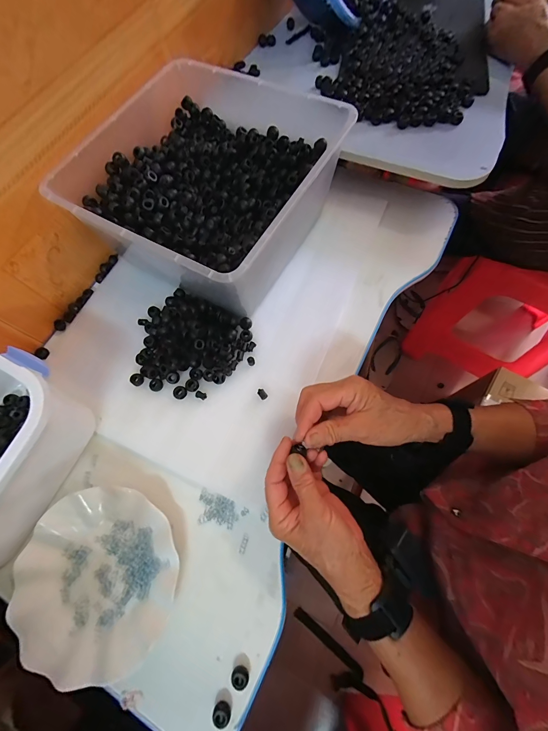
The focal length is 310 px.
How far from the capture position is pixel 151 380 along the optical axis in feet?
1.381

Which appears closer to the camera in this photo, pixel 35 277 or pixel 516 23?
pixel 35 277

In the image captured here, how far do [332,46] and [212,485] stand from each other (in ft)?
2.767

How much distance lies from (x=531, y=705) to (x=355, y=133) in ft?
2.202

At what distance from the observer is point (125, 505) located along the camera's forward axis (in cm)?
37.1

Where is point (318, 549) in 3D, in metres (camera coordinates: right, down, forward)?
(0.040, 0.165, 0.274)

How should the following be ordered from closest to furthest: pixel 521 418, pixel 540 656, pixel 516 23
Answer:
pixel 540 656, pixel 521 418, pixel 516 23

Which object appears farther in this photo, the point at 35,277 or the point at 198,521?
the point at 35,277

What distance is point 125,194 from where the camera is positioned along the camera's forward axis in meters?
0.409

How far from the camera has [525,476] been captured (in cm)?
30.0

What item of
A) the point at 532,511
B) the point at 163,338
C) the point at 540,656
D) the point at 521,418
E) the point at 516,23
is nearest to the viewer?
the point at 540,656

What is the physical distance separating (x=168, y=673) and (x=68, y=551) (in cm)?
17.3

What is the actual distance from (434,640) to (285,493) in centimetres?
18.7

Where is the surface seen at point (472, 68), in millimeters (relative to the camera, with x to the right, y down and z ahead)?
(333, -499, 514)

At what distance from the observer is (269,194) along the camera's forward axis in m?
0.450

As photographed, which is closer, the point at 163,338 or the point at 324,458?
the point at 324,458

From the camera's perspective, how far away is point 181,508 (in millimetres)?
377

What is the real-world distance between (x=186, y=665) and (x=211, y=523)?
0.134 metres

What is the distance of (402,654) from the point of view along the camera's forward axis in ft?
0.872

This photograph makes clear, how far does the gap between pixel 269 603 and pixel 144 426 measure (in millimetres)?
255

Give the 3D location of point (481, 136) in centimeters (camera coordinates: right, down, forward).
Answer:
(31.5, -34.8, 46.6)

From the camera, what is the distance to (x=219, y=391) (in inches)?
16.20

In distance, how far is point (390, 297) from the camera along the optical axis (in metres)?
0.459
